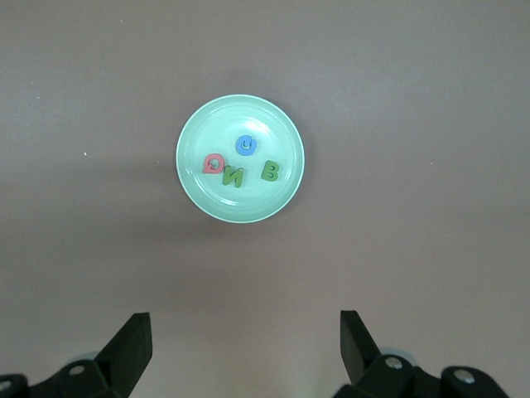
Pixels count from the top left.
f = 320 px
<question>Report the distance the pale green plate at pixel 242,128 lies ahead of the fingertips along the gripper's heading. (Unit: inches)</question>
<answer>approximately 14.0 inches</answer>
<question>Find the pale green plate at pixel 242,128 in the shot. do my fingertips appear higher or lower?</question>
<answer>lower</answer>
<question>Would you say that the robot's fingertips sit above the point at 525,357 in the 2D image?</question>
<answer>yes</answer>
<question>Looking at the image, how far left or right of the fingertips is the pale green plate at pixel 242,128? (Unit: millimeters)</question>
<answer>25 millimeters left</answer>
